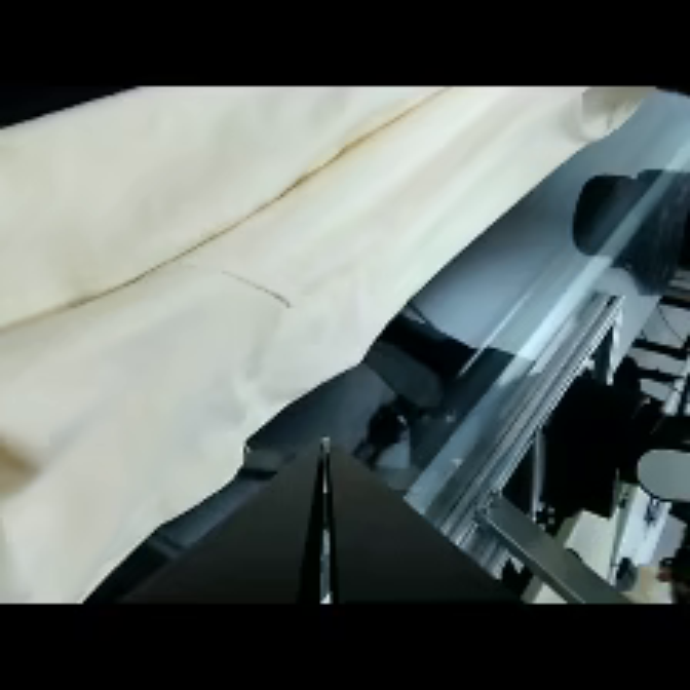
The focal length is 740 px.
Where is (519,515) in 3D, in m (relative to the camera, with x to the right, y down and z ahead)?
(0.170, 0.138, 0.636)

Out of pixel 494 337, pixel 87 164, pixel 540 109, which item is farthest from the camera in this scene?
pixel 494 337

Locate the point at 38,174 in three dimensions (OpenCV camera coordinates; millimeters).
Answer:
(-81, -52, 212)

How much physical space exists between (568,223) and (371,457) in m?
0.32

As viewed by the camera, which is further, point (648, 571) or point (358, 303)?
point (648, 571)

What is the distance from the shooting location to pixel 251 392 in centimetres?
32.1

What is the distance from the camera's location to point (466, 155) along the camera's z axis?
39.9cm

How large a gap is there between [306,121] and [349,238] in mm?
66

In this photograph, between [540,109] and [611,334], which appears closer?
[540,109]

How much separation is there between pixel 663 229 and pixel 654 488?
0.44m

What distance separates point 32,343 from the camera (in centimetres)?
23.2

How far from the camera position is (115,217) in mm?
238

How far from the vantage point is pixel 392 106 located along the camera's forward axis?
13.32 inches

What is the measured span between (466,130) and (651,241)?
2.190 feet

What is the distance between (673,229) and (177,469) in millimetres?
951

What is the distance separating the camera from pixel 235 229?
292 millimetres

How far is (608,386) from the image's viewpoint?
75.5cm

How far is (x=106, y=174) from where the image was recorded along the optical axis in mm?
230

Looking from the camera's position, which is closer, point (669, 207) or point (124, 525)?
point (124, 525)

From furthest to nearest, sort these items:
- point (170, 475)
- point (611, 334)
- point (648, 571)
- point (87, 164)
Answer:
point (648, 571)
point (611, 334)
point (170, 475)
point (87, 164)

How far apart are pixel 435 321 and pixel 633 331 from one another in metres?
0.60

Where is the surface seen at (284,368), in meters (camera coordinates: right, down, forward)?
(-0.016, 0.005, 0.332)

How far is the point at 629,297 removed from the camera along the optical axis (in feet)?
3.11
